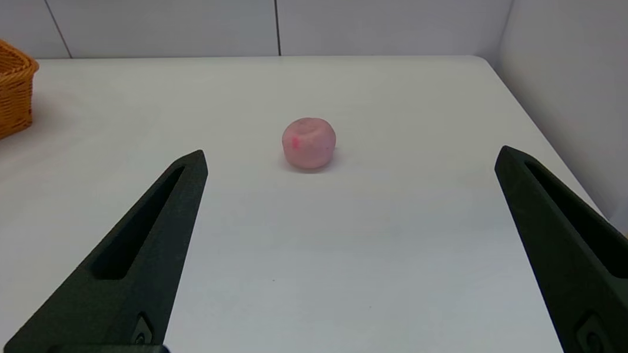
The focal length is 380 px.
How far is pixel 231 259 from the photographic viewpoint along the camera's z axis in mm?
339

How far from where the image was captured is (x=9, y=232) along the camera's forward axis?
374 millimetres

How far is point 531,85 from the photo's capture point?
1.857 ft

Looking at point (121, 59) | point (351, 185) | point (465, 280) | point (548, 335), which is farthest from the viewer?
point (121, 59)

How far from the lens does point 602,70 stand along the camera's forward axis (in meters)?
0.417

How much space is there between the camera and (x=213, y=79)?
636 millimetres

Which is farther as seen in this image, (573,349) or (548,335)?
(548,335)

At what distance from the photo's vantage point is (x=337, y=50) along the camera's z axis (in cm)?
68.3

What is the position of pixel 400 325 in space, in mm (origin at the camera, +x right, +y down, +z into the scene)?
(65, 112, 285)

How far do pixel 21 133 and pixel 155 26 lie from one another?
28.3cm

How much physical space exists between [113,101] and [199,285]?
39.6 cm

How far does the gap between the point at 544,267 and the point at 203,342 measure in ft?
0.825

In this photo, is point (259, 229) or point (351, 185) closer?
point (259, 229)

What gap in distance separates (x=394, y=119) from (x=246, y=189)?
0.750 ft

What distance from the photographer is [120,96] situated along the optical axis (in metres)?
0.596

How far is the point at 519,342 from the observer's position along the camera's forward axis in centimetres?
27.2

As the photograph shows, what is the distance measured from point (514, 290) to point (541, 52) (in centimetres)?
39.2

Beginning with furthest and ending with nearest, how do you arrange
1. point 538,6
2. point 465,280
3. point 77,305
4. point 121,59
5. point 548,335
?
point 121,59
point 538,6
point 465,280
point 548,335
point 77,305

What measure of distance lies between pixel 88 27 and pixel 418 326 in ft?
2.378

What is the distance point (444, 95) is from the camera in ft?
1.850

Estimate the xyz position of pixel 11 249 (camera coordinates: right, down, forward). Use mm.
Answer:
(-285, 69, 356)

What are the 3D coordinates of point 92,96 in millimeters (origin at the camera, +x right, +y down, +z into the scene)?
(-351, -127, 600)

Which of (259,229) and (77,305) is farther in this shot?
(259,229)
